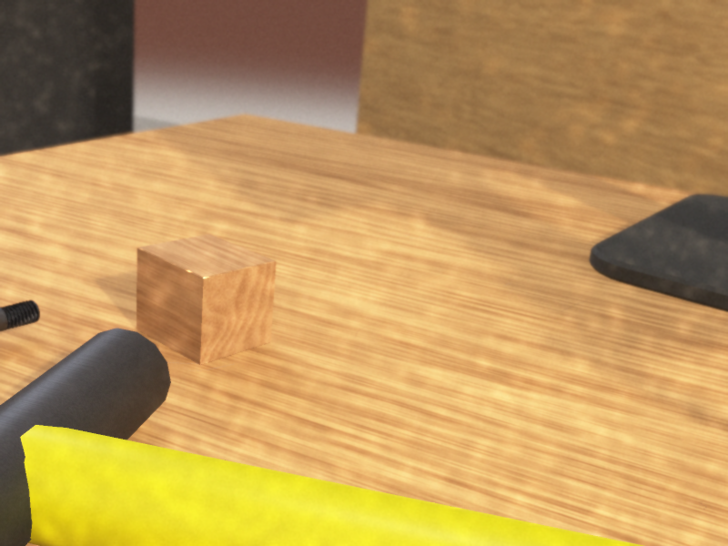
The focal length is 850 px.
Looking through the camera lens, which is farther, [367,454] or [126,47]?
[126,47]

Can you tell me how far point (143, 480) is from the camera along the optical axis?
17.1cm

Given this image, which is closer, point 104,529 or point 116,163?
point 104,529

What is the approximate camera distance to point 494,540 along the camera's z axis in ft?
0.530

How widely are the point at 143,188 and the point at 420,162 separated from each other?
227mm

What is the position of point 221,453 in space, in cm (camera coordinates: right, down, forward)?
(-3.8, 4.8, 22.7)

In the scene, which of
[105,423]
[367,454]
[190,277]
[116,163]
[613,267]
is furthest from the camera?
[116,163]

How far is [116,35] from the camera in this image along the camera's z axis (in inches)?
67.24

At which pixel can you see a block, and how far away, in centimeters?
[205, 297], 26.9 centimeters

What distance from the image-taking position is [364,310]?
0.336m

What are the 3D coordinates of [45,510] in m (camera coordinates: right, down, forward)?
(-0.064, 0.048, 0.172)

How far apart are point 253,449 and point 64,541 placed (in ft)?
0.215

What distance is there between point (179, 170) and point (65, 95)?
33.9cm

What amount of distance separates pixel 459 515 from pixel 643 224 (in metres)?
0.344

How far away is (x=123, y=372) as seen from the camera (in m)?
0.215

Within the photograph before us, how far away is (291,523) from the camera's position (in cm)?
16.5

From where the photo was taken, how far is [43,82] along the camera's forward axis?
0.777 metres

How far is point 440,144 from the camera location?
4767 millimetres
